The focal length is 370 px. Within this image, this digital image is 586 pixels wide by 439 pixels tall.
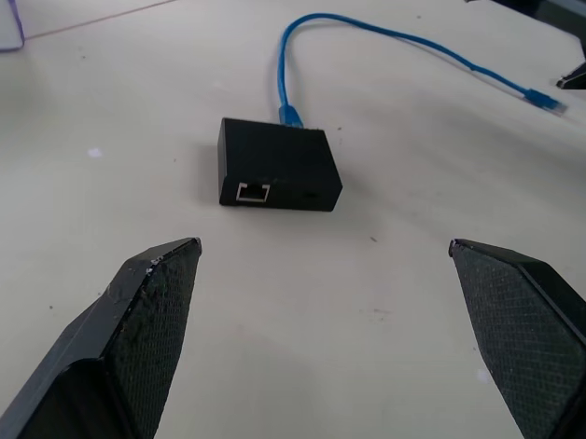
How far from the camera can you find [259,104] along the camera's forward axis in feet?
0.75

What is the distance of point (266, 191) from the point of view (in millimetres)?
172

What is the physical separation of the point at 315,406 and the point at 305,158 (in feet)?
0.37

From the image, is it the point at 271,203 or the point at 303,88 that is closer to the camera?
the point at 271,203

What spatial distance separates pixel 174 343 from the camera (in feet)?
0.26

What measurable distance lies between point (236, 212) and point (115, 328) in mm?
116

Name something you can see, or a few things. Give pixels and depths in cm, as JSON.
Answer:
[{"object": "empty port", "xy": [255, 192], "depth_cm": 17.1}]

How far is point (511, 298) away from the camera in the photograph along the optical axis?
2.93 inches

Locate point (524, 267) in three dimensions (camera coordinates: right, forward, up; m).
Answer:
(0.047, 0.073, -0.010)

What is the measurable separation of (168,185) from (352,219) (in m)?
0.09

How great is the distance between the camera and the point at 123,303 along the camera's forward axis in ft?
0.21

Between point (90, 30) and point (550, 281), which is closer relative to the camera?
point (550, 281)

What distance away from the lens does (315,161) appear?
0.18m

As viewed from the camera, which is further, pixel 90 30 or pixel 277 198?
pixel 90 30

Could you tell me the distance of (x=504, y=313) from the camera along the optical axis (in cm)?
7.7

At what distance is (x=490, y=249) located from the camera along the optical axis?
0.09 m

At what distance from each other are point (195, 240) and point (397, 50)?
0.32 meters

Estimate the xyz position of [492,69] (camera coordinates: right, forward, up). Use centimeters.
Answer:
(20.0, 36.6, 15.1)
